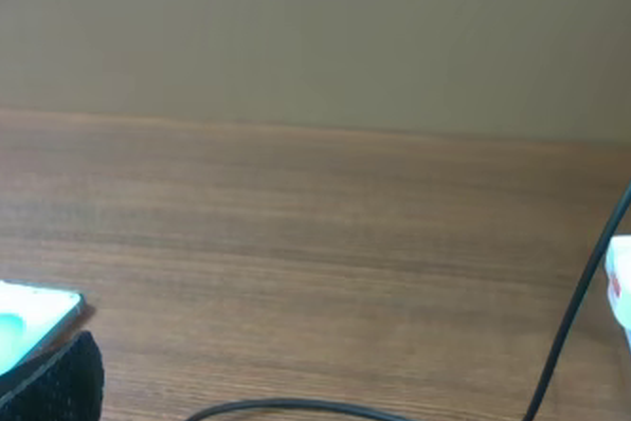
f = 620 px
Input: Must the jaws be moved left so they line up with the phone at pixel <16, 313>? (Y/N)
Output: Y.
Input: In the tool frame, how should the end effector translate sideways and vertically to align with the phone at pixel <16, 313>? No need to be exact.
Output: It's 23cm left and 17cm down in the gripper's frame.
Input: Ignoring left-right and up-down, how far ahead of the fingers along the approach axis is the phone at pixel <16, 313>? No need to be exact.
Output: About 22cm, forward only.
